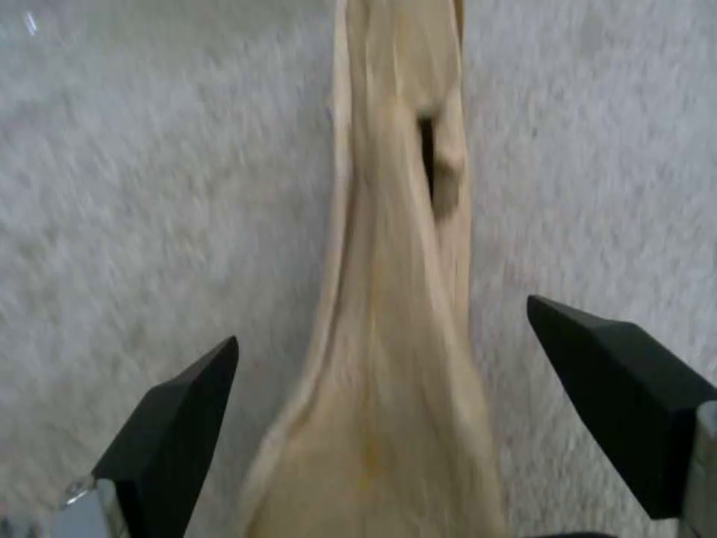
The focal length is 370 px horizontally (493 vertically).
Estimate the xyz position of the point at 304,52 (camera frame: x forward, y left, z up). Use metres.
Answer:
(0.184, 0.027, 0.080)

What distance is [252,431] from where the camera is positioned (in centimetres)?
13.3

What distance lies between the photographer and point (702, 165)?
0.17 m

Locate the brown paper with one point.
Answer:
(396, 299)

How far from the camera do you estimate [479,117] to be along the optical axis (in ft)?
0.58

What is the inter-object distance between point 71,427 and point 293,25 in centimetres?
16.4

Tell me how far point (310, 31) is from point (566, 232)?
0.469ft

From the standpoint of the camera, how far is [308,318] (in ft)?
0.48

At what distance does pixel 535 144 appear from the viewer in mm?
172

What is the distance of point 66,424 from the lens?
0.13 m

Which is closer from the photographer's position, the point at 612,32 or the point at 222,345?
the point at 222,345

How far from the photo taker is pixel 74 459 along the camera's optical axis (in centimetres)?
12.9

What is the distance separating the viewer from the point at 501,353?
0.471 ft

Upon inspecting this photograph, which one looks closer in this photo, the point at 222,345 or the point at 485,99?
the point at 222,345

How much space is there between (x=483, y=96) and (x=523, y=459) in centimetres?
12.4

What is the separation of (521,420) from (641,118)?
0.13 metres

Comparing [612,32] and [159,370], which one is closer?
[159,370]

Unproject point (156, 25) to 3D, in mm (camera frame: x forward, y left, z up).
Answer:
(187, 104, 92)
